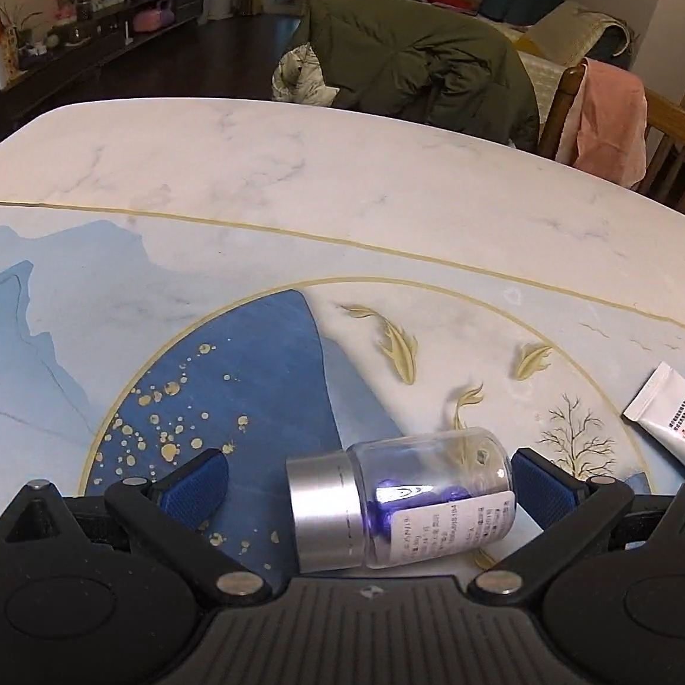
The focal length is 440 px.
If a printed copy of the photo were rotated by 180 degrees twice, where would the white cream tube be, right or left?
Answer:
right
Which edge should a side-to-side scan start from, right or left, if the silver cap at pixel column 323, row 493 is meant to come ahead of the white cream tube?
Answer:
left
